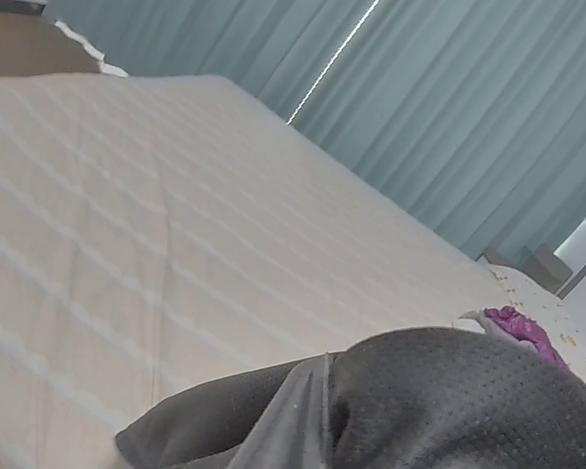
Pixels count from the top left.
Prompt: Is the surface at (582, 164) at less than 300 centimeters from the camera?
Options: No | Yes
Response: Yes

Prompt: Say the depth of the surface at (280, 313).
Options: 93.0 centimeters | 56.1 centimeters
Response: 56.1 centimeters

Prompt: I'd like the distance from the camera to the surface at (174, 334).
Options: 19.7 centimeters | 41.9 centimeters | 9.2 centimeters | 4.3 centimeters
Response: 41.9 centimeters

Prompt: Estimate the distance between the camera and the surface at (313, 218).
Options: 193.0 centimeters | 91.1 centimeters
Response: 91.1 centimeters

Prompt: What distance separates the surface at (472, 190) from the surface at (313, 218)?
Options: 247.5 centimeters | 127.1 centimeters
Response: 127.1 centimeters

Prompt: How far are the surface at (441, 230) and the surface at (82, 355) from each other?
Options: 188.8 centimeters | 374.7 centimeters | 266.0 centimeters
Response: 188.8 centimeters

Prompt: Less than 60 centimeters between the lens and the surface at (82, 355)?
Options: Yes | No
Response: Yes

